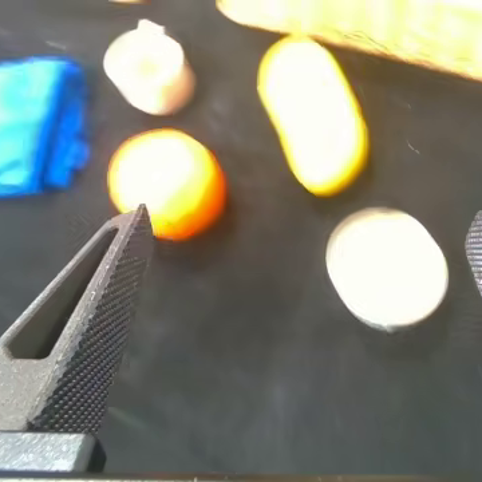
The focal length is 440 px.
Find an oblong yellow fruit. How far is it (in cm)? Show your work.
Pixel: (304, 89)
Opposite edges: (277, 129), (353, 97)
Size in pixels = √((353 - 277)² + (129 - 97)²) = 82 px
Actual size ≈ 5.7 cm
Distance from the camera = focal length · actual size / size in pixels = 440 · 5.7 / 82 = 30.6 cm
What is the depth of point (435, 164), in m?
0.315
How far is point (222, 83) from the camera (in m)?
0.373
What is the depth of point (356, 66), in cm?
35.5
